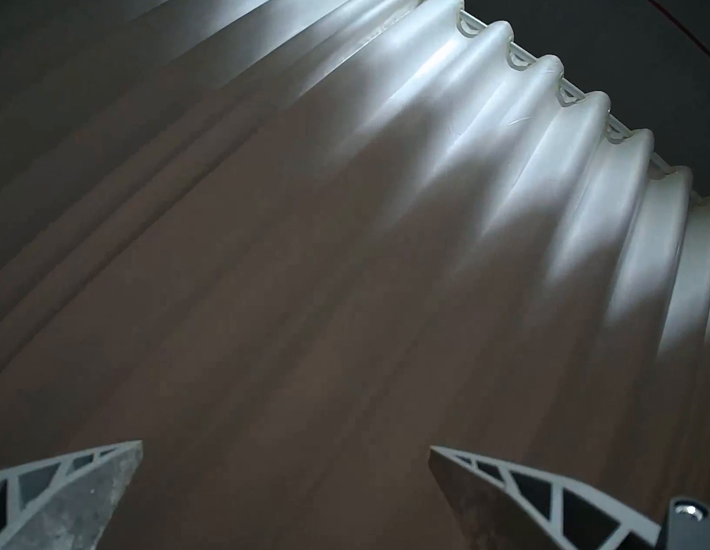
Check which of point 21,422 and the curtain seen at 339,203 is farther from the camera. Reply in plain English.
The curtain seen at 339,203 is further.
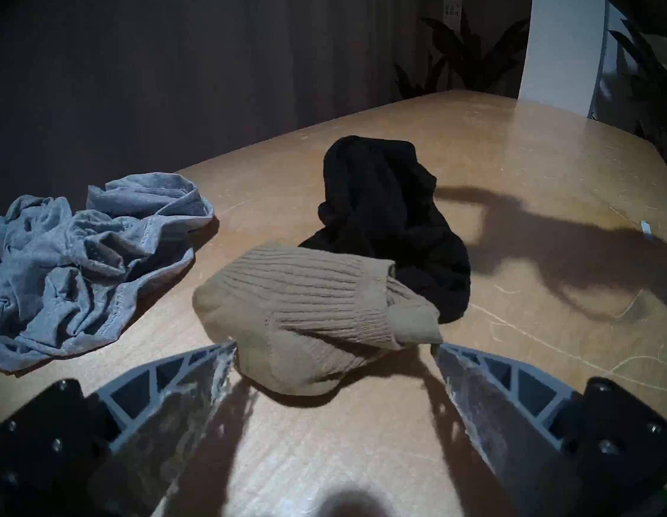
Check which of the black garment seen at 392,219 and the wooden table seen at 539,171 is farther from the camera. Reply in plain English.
The wooden table is further.
